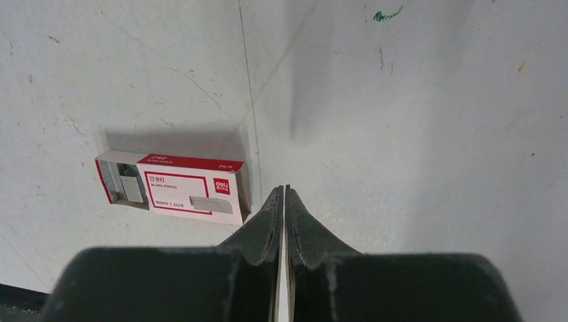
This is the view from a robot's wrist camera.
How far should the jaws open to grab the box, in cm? 3.9
